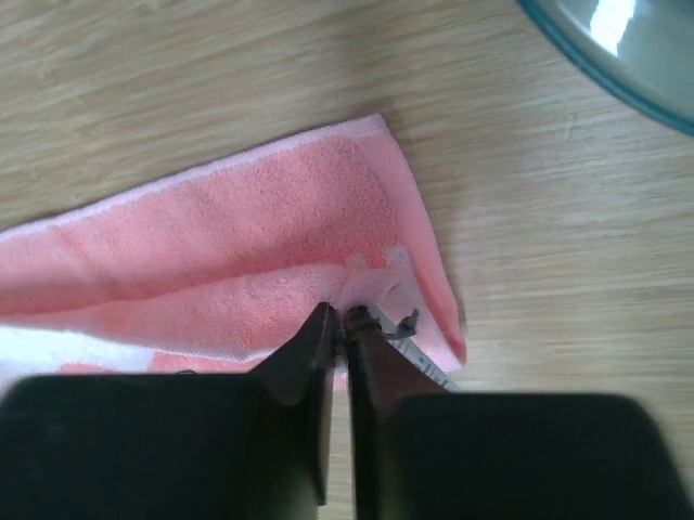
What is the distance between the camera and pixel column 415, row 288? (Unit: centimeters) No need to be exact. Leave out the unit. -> 18
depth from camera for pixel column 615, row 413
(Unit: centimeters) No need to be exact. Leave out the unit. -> 3
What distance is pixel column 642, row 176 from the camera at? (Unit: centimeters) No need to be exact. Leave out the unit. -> 14
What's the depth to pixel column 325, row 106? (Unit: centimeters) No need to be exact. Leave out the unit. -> 15
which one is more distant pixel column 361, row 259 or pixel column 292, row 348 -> pixel column 361, row 259
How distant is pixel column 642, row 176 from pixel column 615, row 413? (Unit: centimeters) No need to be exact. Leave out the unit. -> 14
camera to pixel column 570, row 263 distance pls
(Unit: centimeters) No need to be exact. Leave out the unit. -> 17
